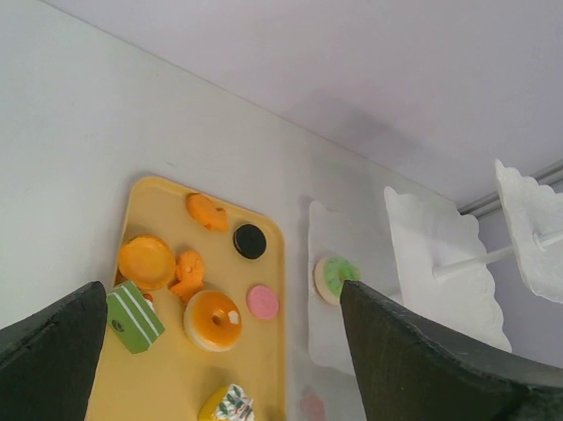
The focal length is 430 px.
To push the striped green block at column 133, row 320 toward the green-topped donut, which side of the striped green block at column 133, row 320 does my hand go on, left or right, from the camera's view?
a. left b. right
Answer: a
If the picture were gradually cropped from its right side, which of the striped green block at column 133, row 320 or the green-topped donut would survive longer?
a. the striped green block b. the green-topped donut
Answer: a
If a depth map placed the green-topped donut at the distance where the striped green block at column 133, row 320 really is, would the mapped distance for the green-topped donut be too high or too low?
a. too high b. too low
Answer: b
